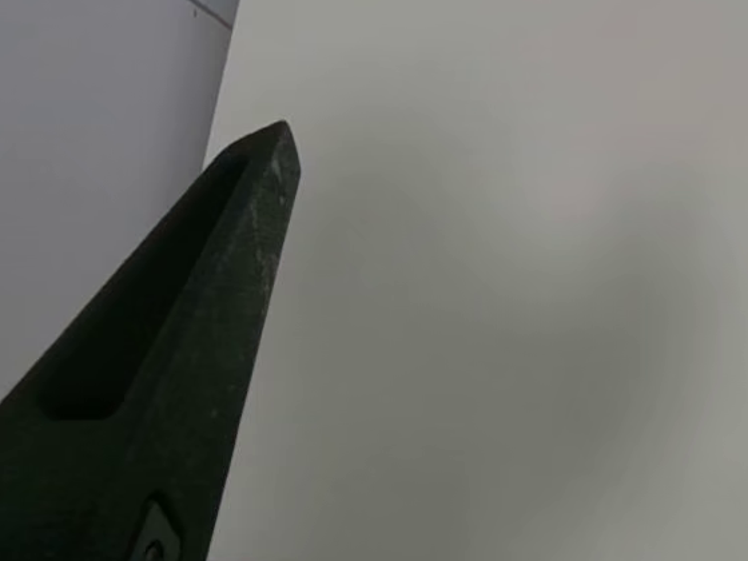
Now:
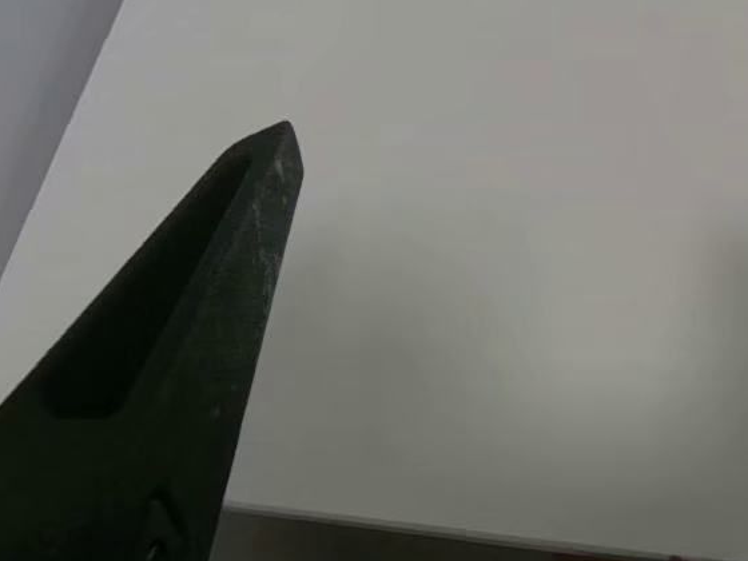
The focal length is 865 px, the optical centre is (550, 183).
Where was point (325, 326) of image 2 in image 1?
[438, 442]
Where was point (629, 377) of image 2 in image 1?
[692, 501]
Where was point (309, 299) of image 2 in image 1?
[422, 417]
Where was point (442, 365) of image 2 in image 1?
[539, 482]
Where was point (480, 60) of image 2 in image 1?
[550, 194]
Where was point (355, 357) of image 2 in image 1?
[466, 471]
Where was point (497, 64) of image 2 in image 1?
[566, 199]
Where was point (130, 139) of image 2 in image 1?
hidden
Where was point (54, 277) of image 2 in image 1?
hidden
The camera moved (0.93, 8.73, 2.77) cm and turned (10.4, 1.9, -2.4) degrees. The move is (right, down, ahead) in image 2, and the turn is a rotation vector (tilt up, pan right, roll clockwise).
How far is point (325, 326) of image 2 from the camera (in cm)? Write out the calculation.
Match in image 1: (438, 442)
Lens distortion: small
With the camera's turn undone = (438, 442) rotated by (-10.4, -1.9, 2.4) degrees = (384, 621)
Disparity in y = 621 - 326 = 295 px
Pixels from centre = 621 - 183 = 438 px
Depth = (focal length * move down - pixels from centre * move ahead) / disparity = (865 * 8.73 - 438 * 2.77) / 295 = (7551.45 - 1213.26) / 295 = 6338.19 / 295 = 21.5 cm
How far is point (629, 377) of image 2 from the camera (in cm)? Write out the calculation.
Match in image 1: (692, 501)
Lens distortion: small
With the camera's turn undone = (692, 501) rotated by (-10.4, -1.9, 2.4) degrees = (656, 698)
Disparity in y = 698 - 377 = 321 px
Pixels from centre = 698 - 183 = 515 px
Depth = (focal length * move down - pixels from centre * move ahead) / disparity = (865 * 8.73 - 515 * 2.77) / 321 = (7551.45 - 1426.55) / 321 = 6124.9 / 321 = 19.1 cm
